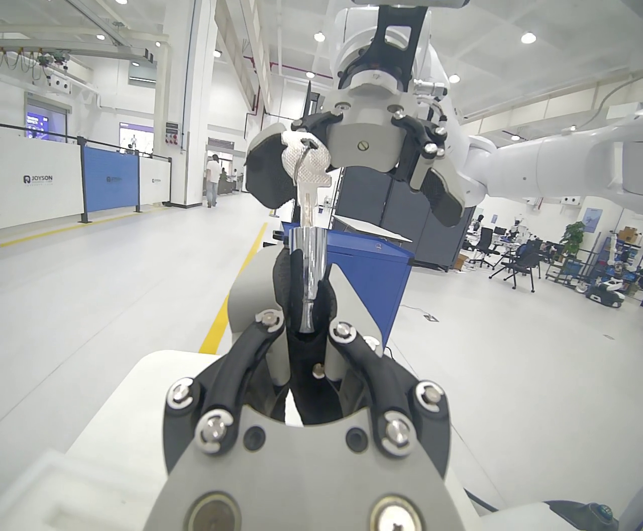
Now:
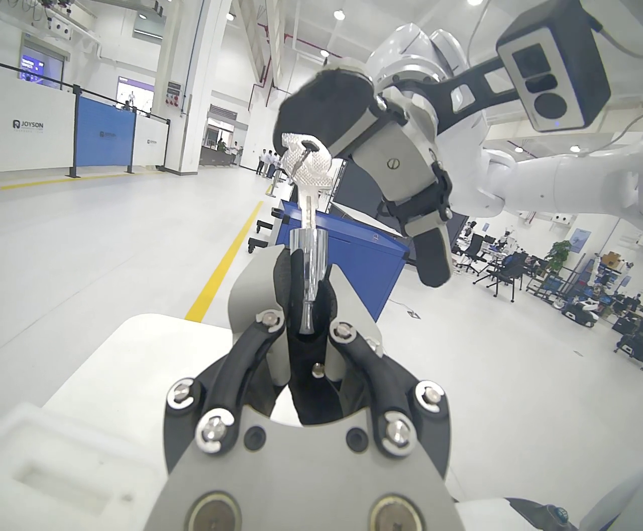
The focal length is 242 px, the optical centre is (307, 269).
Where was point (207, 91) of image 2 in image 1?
[203, 126]
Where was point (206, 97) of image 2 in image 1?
[203, 131]
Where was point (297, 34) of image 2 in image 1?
[281, 61]
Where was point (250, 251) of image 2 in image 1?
hidden
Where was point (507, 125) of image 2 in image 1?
[499, 116]
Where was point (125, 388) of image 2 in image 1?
[142, 427]
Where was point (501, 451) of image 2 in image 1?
[539, 451]
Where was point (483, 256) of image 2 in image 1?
[496, 249]
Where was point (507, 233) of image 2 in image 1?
[517, 222]
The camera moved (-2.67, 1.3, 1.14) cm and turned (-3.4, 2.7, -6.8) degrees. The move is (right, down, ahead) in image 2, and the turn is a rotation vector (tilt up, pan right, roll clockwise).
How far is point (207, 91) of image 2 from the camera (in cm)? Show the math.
Same point in image 1: (203, 126)
Lens distortion: too large to triangulate
Depth by eye ~ 495.2 cm
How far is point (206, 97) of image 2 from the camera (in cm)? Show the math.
Same point in image 1: (203, 131)
Lens distortion: too large to triangulate
Depth by eye ~ 503.2 cm
